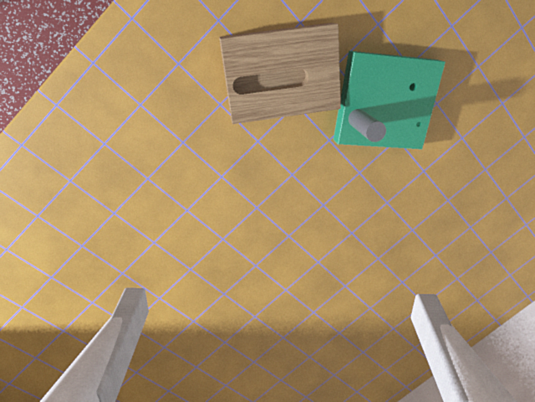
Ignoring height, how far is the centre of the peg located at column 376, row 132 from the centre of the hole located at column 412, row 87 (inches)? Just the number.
2.6
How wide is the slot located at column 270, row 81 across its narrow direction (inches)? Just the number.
0.7
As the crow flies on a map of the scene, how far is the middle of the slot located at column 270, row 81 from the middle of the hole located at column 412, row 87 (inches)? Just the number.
6.1
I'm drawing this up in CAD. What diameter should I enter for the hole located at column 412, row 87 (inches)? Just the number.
0.3
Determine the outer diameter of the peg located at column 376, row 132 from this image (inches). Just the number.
0.8
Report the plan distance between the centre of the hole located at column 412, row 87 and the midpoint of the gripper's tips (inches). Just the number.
7.8
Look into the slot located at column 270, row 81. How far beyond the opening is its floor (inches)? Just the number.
0.5
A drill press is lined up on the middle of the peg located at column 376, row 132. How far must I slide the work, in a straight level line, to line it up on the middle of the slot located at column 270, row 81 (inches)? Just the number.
4.1
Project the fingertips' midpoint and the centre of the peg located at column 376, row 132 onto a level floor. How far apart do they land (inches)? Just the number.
5.6
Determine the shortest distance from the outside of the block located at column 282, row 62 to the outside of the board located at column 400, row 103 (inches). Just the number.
0.2
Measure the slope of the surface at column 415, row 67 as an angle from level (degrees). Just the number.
0
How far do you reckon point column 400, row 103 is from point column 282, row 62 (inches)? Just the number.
5.5
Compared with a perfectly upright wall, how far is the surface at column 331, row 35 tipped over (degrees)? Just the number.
90
